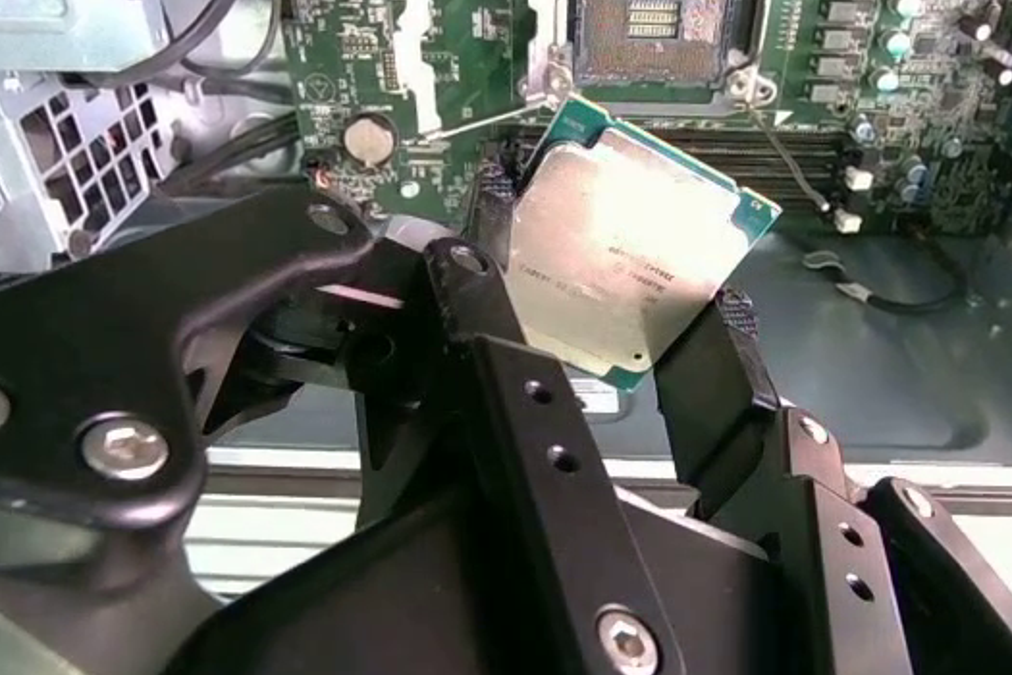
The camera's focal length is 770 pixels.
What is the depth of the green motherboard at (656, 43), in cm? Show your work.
Real size ≈ 27.4 cm
Endpoints: (288, 43), (995, 43)
Apparent size = 995 - 288 = 707 px
Depth = focal length * real size / apparent size = 770 * 27.4 / 707 = 29.8 cm
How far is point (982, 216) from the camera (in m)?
0.33
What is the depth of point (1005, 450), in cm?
23.6
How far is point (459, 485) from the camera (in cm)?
8.0
